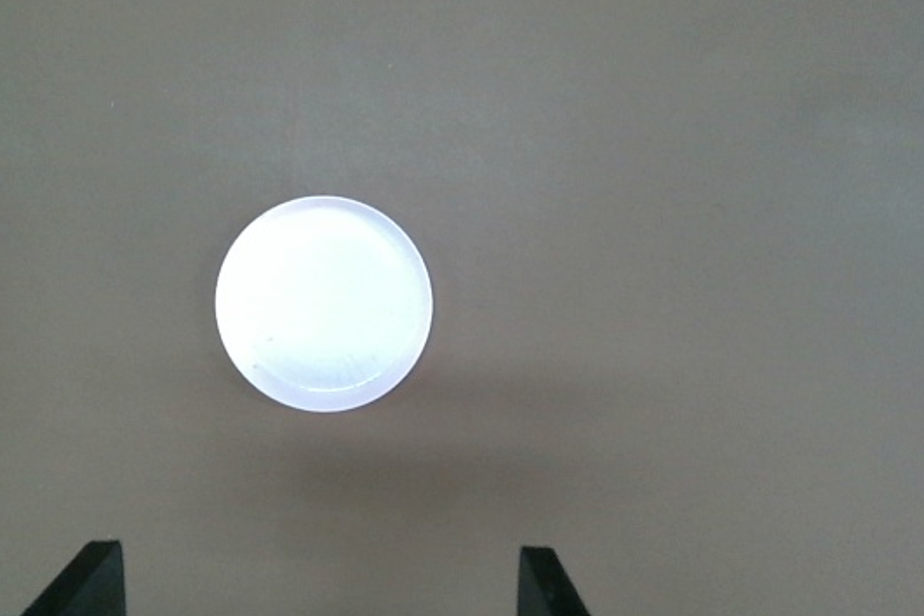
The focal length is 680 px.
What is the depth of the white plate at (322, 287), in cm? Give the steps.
True span ~ 18.5 cm
Edge pixels: (216, 304), (432, 304)
Span in the image = 432 - 216 = 216 px
Depth = focal length * true span / span in the image = 680 * 18.5 / 216 = 58.2 cm
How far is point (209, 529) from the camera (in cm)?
61.9
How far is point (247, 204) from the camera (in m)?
0.58
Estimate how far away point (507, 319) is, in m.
0.59
